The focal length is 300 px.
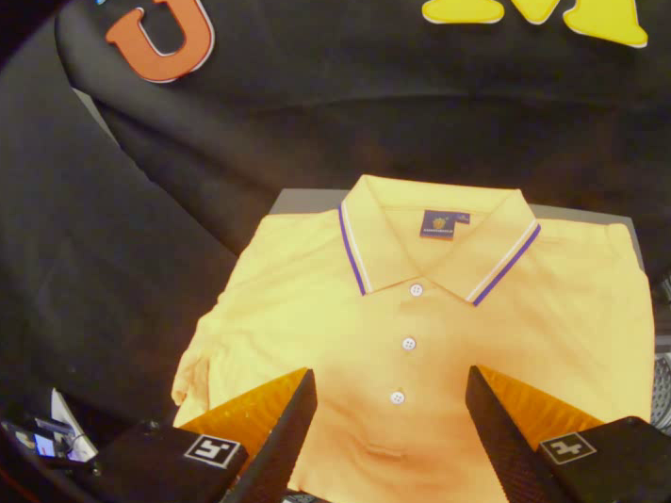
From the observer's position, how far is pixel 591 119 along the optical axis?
367mm

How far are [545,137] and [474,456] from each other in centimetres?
62.0

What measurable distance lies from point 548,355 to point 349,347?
13.1 cm

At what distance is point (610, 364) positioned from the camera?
121 millimetres

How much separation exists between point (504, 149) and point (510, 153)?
17 mm

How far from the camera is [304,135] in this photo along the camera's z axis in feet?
2.09

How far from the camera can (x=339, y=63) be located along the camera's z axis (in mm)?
434

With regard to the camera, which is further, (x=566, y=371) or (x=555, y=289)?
(x=555, y=289)

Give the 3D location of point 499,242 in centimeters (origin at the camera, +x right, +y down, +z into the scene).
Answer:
(11.2, -0.7, 18.8)

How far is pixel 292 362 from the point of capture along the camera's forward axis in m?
0.20

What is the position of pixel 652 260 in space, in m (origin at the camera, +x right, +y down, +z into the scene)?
(1.021, 0.030, 0.575)

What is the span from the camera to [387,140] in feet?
1.96

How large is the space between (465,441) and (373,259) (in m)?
0.15

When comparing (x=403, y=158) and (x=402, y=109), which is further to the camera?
(x=403, y=158)

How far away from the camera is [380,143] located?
0.61 meters

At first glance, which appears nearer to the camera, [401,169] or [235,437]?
[235,437]

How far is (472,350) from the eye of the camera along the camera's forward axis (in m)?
0.17

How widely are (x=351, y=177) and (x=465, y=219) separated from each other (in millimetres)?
566

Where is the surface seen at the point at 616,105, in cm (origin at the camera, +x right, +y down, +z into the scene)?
(50.1, -32.9, 30.8)

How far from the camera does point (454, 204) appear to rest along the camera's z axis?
0.22 meters

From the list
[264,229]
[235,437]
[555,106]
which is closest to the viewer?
[235,437]

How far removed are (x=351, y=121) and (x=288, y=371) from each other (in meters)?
0.55

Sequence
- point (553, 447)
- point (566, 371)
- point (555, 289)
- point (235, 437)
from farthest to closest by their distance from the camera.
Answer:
point (555, 289), point (566, 371), point (235, 437), point (553, 447)
